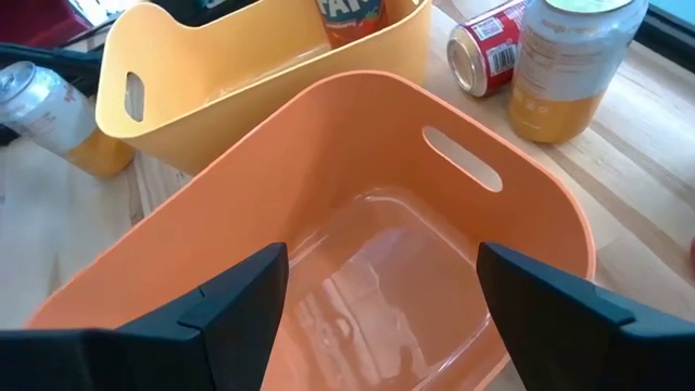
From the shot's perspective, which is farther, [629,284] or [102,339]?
[629,284]

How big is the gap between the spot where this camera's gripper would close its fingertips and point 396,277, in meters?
0.169

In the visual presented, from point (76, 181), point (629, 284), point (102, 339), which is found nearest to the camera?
point (102, 339)

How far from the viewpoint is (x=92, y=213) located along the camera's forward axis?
39.1 cm

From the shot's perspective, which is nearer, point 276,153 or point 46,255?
point 276,153

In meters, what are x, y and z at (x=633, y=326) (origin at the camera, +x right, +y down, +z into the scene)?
(0.046, 0.022, 0.058)

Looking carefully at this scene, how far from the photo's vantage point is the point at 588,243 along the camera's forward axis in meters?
0.142

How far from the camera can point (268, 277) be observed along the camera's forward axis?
3.39 inches

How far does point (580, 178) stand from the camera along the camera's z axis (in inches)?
10.89

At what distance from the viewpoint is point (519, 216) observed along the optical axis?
19.2 cm

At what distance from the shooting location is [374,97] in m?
0.228

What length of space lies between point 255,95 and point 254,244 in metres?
0.112

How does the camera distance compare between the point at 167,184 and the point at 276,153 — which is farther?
the point at 167,184

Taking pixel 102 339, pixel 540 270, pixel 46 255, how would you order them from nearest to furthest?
pixel 102 339
pixel 540 270
pixel 46 255

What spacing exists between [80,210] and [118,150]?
0.271 ft

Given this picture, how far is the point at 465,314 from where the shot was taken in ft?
0.810

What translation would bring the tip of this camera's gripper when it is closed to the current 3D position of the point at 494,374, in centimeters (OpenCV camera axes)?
(5.7, 6.7, 5.9)

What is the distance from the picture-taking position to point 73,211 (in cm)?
40.0

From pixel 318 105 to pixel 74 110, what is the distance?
0.277 meters

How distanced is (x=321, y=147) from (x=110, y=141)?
0.277 meters

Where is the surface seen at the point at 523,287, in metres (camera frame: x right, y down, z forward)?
(0.039, 0.021, 0.081)

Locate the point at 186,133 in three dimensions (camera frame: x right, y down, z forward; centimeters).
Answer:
(-12.1, -4.5, 25.1)

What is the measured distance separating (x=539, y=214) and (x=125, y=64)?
14.20 inches

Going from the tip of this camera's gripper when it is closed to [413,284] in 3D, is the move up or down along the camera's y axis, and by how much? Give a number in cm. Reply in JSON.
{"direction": "down", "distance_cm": 4.8}

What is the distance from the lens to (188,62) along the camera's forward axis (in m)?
0.385

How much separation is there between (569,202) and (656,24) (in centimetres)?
27.5

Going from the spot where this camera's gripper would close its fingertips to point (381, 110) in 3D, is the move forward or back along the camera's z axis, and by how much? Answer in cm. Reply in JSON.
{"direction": "forward", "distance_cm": 12.5}
